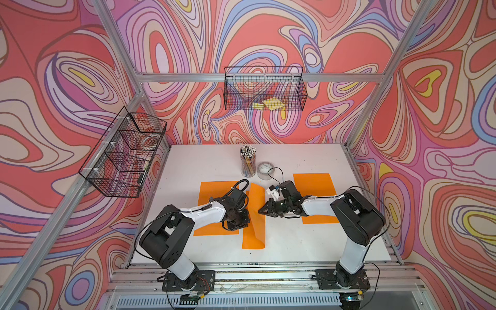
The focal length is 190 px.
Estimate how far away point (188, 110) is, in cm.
107.8
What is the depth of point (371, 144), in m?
1.05
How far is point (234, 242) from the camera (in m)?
0.84
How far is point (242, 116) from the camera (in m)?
1.12
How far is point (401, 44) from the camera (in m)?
0.80
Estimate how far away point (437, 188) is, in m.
0.68
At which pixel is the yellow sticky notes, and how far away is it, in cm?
(273, 103), 93.1 cm
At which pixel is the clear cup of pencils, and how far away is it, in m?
(248, 152), 0.947 m
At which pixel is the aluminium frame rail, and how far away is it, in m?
(164, 287), 0.732 m
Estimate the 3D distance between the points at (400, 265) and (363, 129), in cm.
70.8
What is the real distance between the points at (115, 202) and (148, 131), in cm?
40.4
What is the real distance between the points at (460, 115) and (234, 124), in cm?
94.3
